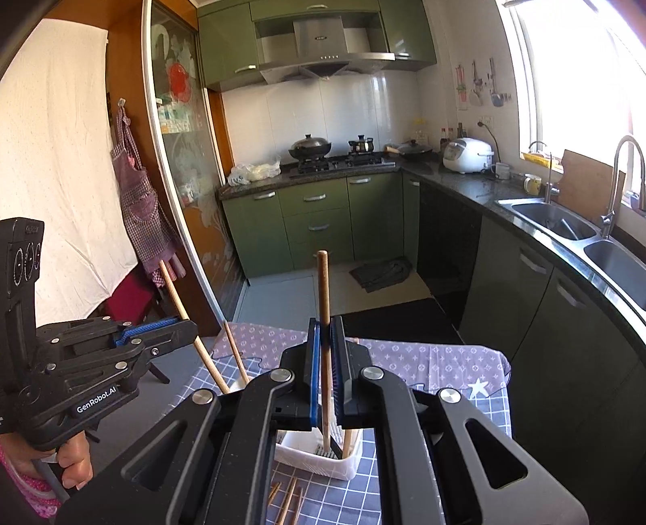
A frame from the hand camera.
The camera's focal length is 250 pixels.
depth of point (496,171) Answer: about 44.3 inches
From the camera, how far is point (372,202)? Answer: about 66.4 inches
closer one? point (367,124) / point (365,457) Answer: point (365,457)
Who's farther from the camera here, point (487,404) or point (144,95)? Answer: point (144,95)
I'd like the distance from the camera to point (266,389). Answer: about 2.9 inches
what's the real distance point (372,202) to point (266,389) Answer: about 68.0 inches
